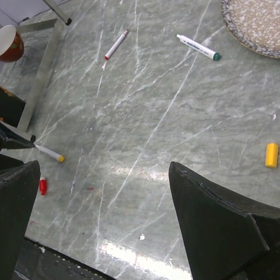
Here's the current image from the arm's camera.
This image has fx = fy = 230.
What lateral offset do the fingertips have to make up to be aligned with the yellow cap seen at (271, 155)?
(1) right by 8.4 inches
(2) left by 8.4 inches
-> (1)
distance camera the yellow cap seen at (271, 155)
(1) 11.7 inches
(2) 6.7 inches
-> (1)
